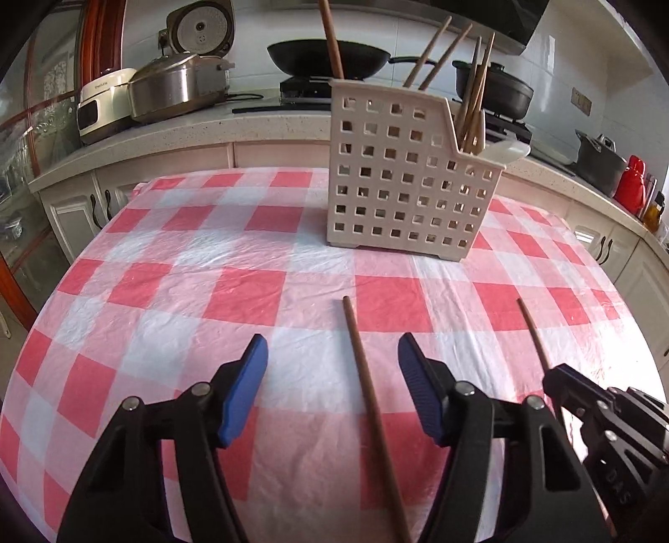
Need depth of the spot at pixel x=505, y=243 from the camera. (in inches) 10.9in
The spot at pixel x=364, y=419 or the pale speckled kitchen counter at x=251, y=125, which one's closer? The spot at pixel x=364, y=419
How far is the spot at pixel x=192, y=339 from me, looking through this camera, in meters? 0.155m
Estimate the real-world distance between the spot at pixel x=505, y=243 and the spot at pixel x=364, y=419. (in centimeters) 28.0cm
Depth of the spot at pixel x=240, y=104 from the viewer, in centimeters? 52.2cm
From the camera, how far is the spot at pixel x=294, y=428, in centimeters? 12.0cm
